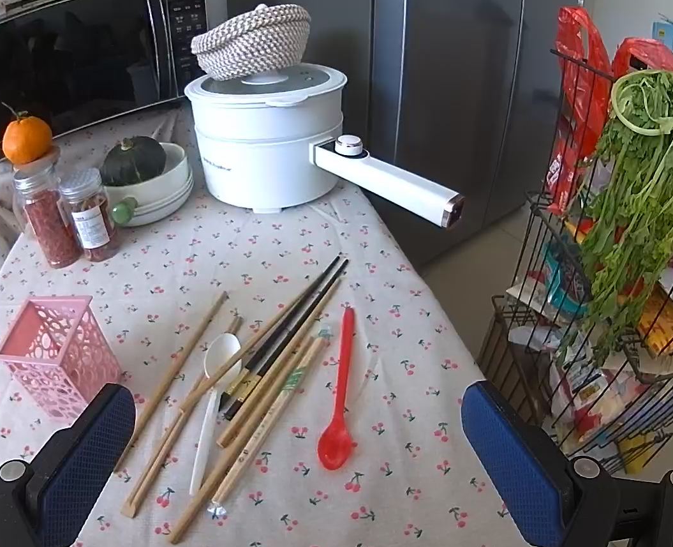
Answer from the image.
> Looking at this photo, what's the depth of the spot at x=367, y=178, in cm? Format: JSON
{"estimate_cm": 46.2}
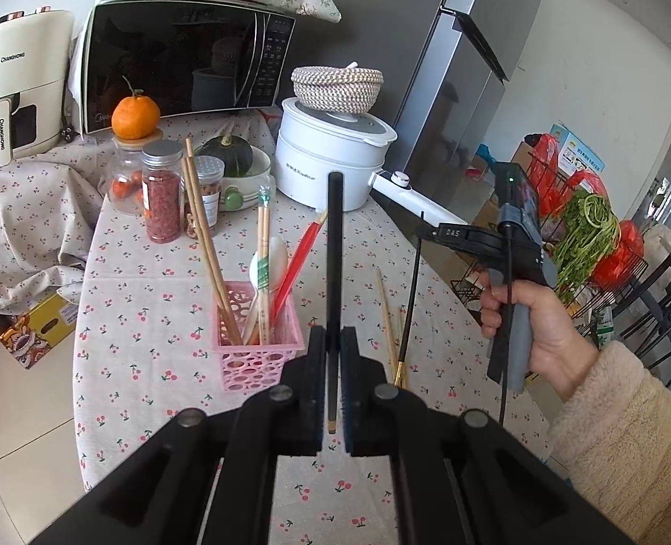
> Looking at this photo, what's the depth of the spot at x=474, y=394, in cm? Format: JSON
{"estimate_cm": 35.6}
